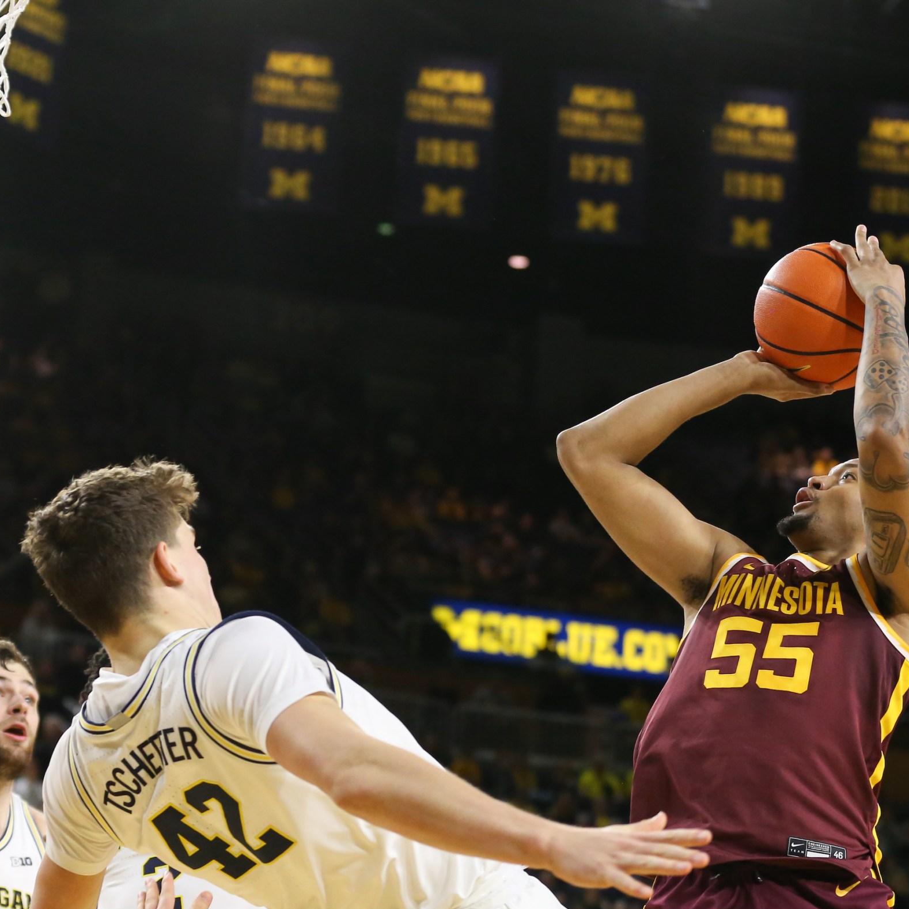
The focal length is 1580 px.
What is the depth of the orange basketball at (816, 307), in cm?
412.5
